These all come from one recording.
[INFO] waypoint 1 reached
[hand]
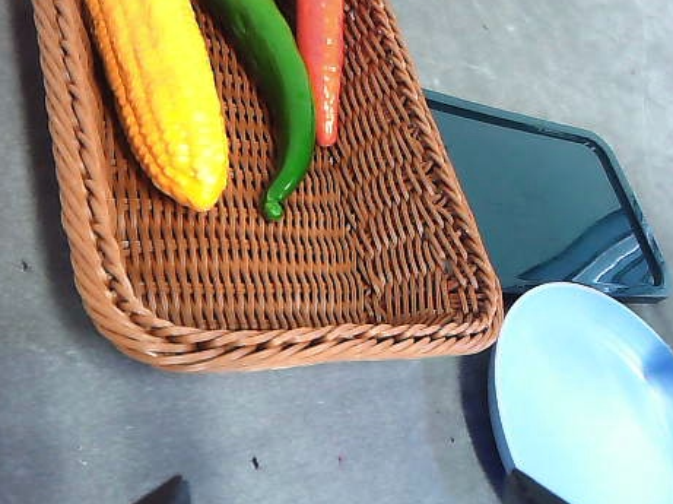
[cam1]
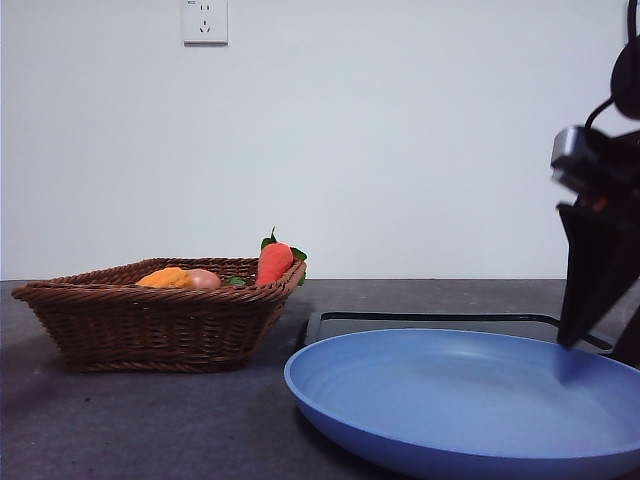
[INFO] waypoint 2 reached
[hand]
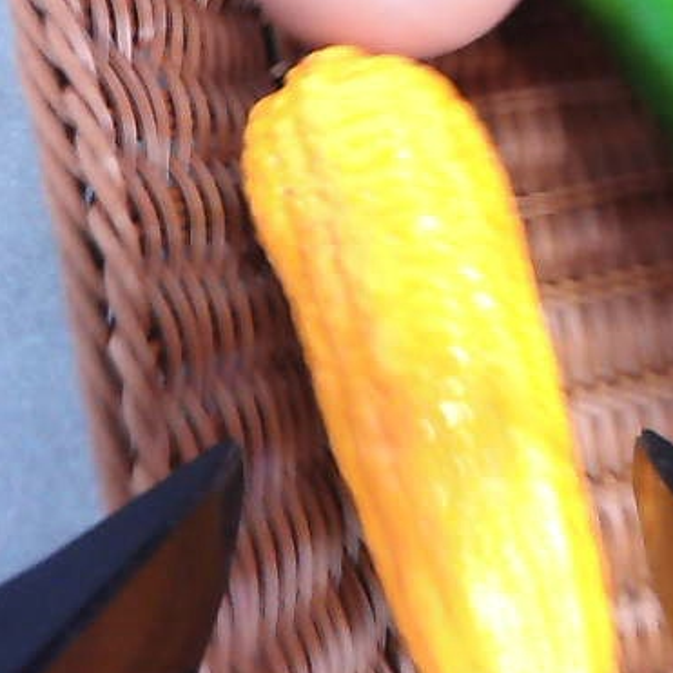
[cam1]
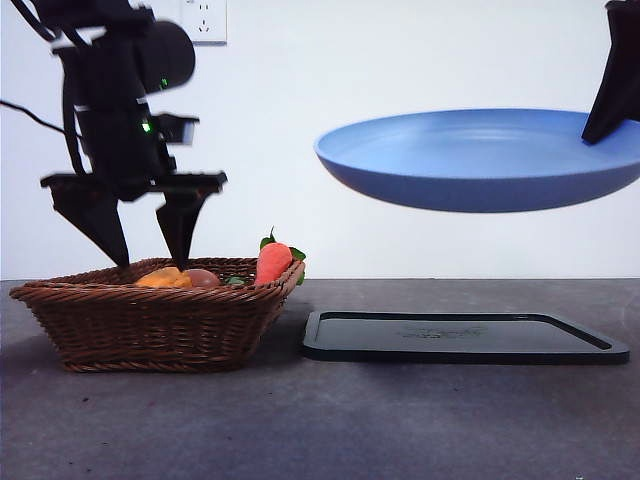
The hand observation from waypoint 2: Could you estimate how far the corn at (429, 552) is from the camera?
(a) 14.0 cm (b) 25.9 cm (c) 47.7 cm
(a) 14.0 cm
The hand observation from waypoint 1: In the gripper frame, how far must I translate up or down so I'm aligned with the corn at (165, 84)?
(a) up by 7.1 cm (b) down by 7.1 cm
(a) up by 7.1 cm
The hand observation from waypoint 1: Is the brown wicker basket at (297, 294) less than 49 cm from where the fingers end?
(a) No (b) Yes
(b) Yes
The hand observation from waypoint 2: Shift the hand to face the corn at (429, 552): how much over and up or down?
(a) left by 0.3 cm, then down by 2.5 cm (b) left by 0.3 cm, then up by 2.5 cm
(a) left by 0.3 cm, then down by 2.5 cm
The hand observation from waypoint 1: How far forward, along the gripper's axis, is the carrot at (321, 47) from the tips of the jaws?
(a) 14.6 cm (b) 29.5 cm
(b) 29.5 cm
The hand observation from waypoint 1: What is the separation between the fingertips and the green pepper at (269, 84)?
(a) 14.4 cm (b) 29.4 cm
(b) 29.4 cm
